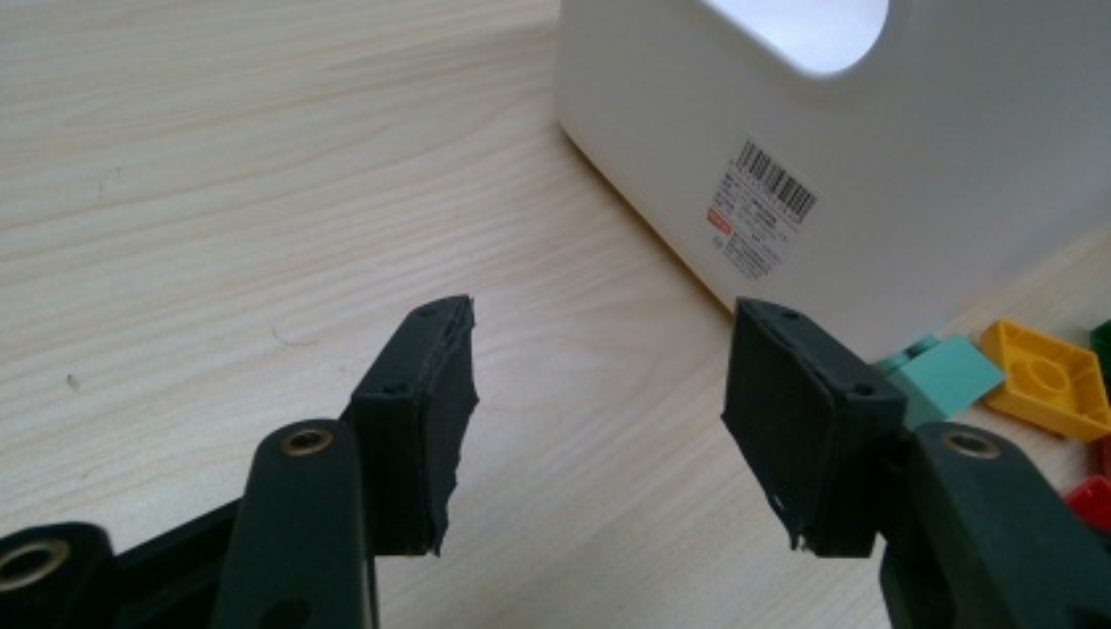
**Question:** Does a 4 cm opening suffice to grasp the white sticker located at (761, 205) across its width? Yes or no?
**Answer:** yes

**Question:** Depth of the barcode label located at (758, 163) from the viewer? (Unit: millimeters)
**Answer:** It's about 147 mm away.

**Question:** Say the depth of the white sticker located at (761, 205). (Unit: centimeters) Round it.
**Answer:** It's about 15 cm away.

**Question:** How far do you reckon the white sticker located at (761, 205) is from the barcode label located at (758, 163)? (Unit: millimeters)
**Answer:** About 12 mm.

